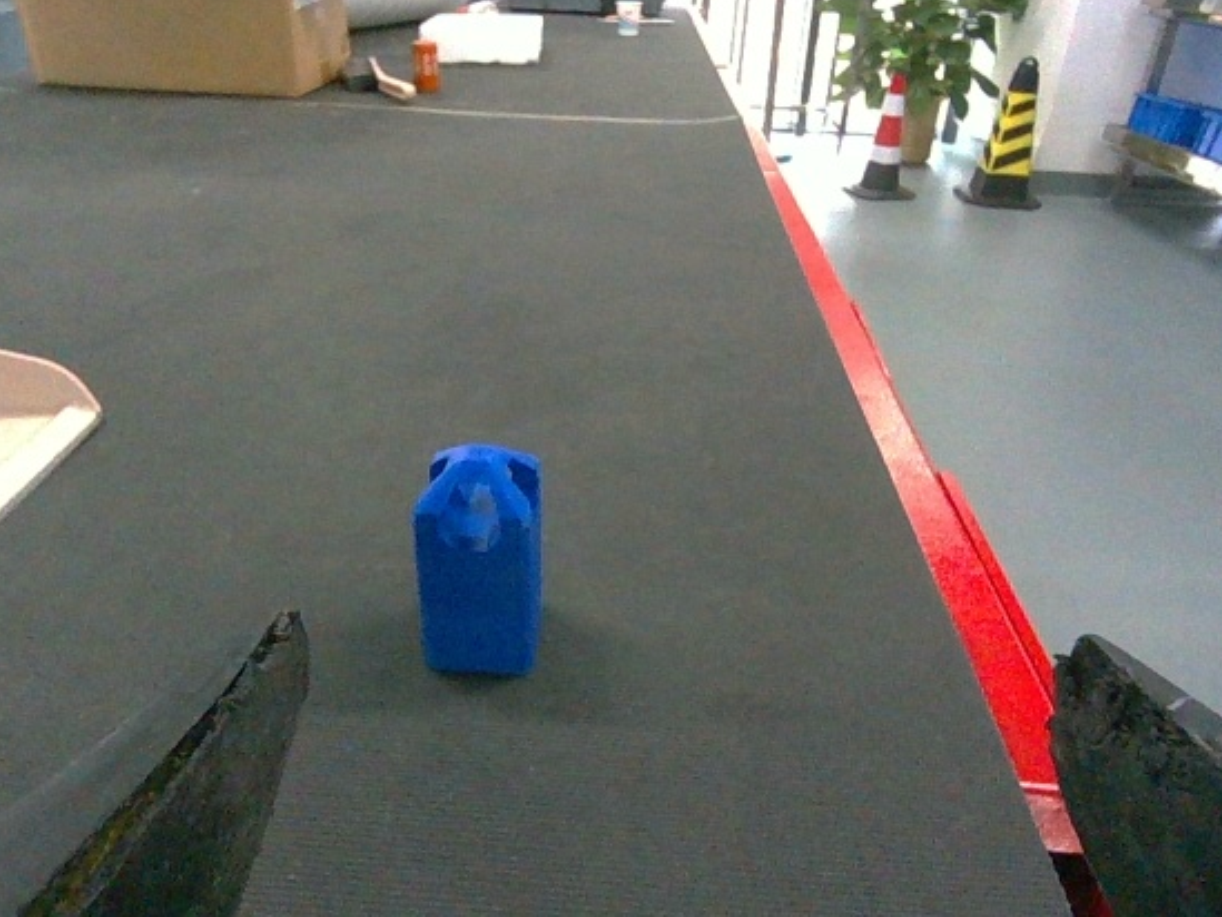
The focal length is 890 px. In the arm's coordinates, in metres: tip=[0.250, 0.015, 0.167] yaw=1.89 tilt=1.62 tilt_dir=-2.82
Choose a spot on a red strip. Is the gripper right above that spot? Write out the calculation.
Red strip: at (913, 495)
Where the gripper would land: below the image
Error right in the image ≈ 0.173 m
Error up in the image ≈ 0.344 m
Image right, in the arm's axes = (cos(yaw), sin(yaw)) = (cos(1.89), sin(1.89)) = (-0.314, 0.949)
Image up, in the arm's axes = (-sin(yaw), cos(yaw)) = (-0.949, -0.314)
Move = error right × image right + error up × image up = 0.173 × (-0.314, 0.949) + 0.344 × (-0.949, -0.314) = (-0.381, 0.056) m
New position = tip + move = (0.250, 0.015) + (-0.381, 0.056) = (-0.131, 0.071) m
Distance to move = √((-0.381)² + 0.056²) = 0.385 m
Lined up (within 0.02 m)? 0.385 ≥ 0.02, so no
